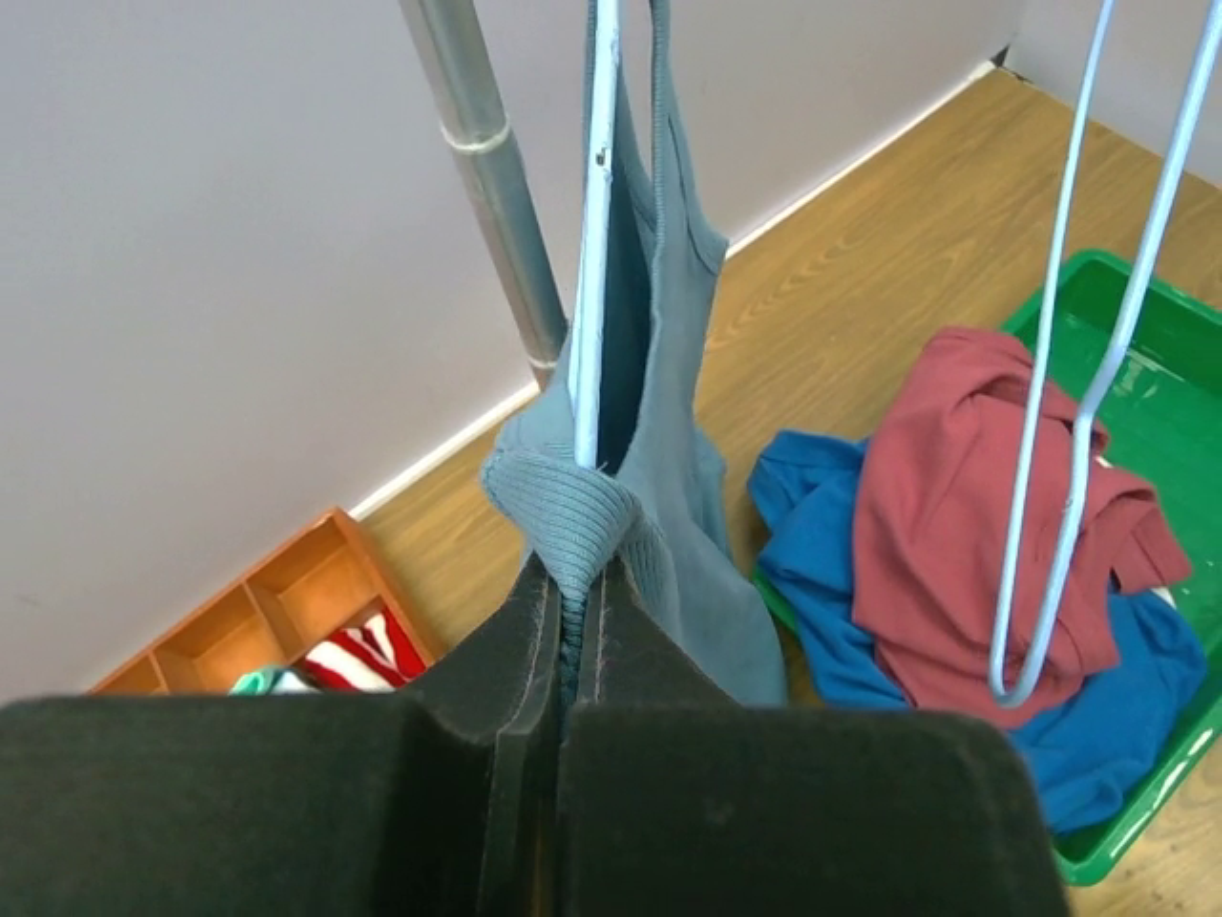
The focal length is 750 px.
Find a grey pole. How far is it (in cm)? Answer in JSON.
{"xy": [447, 37], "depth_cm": 20.7}
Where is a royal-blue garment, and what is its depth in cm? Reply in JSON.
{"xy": [1096, 744], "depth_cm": 42.0}
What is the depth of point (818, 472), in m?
0.503
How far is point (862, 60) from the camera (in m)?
0.622
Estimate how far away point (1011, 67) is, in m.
0.759
